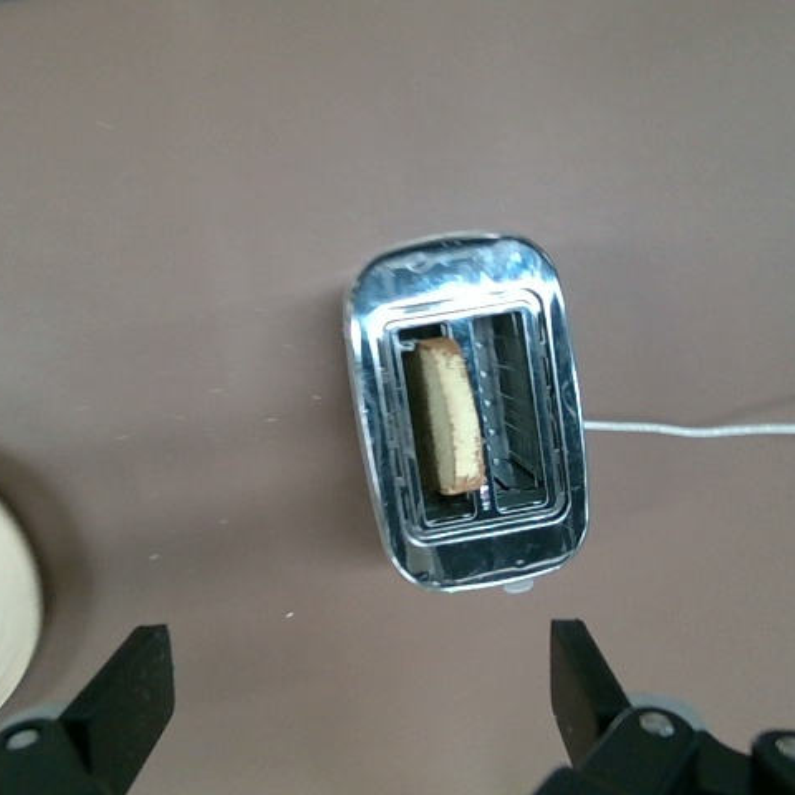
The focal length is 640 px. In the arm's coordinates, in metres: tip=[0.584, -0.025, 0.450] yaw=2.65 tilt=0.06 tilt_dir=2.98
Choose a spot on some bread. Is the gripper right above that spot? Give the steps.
Bread: pixel (457, 464)
Spot straight below the gripper: (363, 447)
Error right in the image: about 0.059 m
Error up in the image: about -0.004 m
Image right, in the arm's axes = (cos(yaw), sin(yaw)) = (cos(2.65), sin(2.65)) = (-0.882, 0.472)
Image up, in the arm's axes = (-sin(yaw), cos(yaw)) = (-0.472, -0.882)
Move = error right * image right + error up * image up = 0.059 * (-0.882, 0.472) + (-0.004) * (-0.472, -0.882) = (-0.050, 0.031) m
Goal = tip + move = (0.584, -0.025) + (-0.050, 0.031) = (0.534, 0.006) m
Distance to move = sqrt((-0.050)^2 + 0.031^2) = 0.059 m
Lined up (within 0.02 m)? 0.059 >= 0.02, so no
